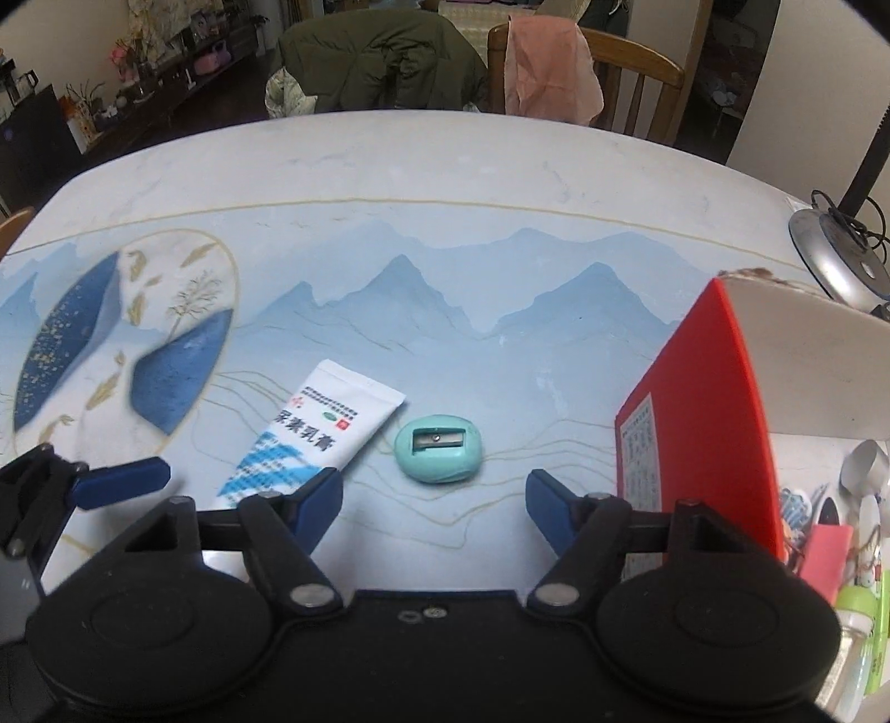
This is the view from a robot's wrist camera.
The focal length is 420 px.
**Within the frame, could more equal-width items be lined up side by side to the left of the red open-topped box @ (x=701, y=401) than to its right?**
Yes.

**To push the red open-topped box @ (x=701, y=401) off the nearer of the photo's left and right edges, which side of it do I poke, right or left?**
Left.

